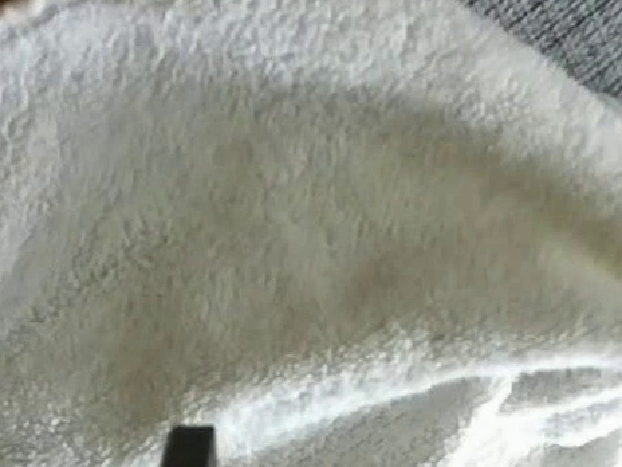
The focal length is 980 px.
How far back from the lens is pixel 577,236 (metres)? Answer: 0.247 m.
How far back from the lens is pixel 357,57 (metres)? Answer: 0.209 m.
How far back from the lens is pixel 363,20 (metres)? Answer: 0.203 m.
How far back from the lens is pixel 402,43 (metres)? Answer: 0.207 m.
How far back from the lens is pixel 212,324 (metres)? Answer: 0.232 m.
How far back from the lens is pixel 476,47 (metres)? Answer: 0.214 m.
